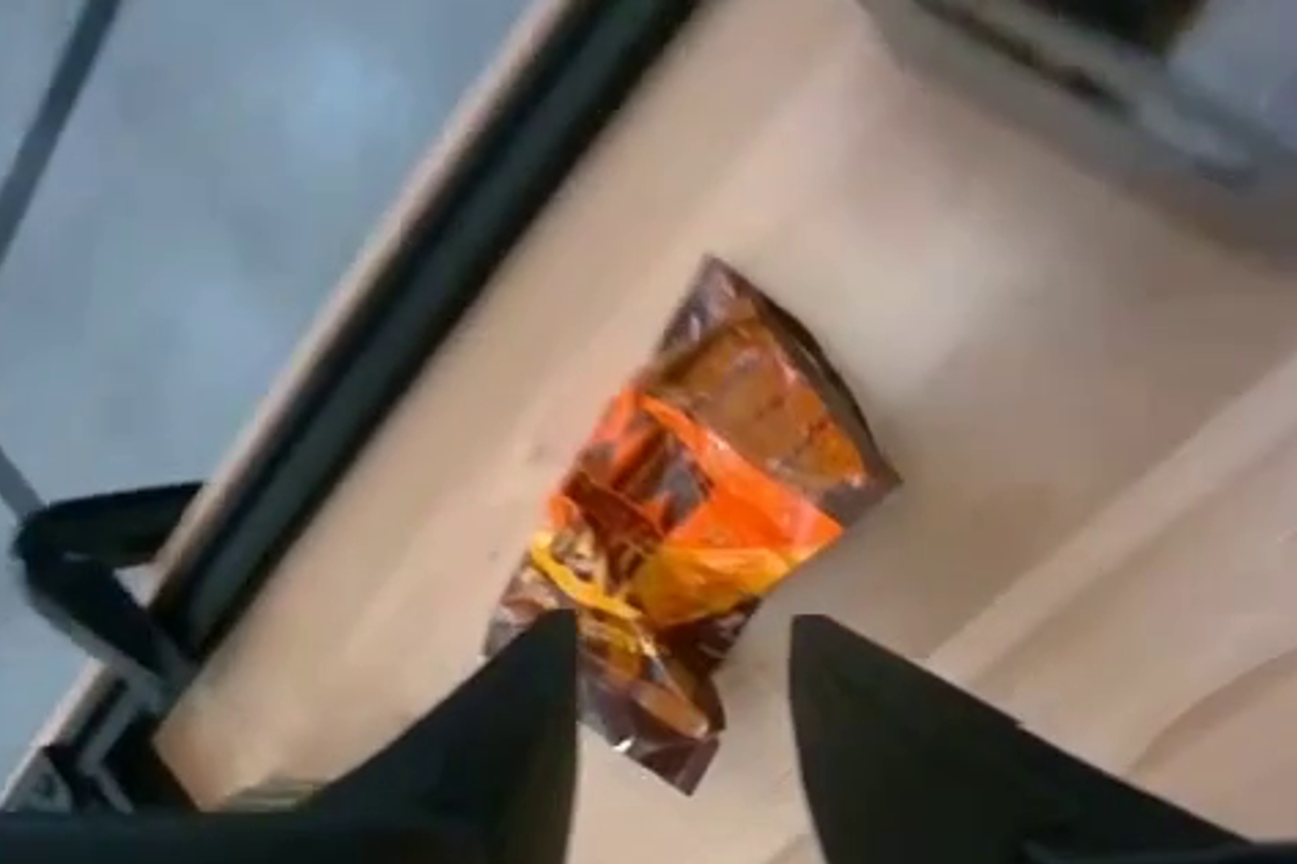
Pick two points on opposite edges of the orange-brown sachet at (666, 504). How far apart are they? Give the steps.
Actual size ≈ 5.1 cm
Edges: (582, 449), (779, 579)
Size in the image = √((779 − 582)² + (579 − 449)²) = 236 px
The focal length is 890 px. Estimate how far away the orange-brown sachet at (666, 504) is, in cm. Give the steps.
Distance = focal length × actual size ÷ size in the image = 890 × 5.1 ÷ 236 = 19.2 cm
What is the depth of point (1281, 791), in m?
0.181
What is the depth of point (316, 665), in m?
0.282
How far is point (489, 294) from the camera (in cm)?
24.1
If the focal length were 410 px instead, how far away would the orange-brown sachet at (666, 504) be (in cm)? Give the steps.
Distance = focal length × actual size ÷ size in the image = 410 × 5.1 ÷ 236 = 8.9 cm
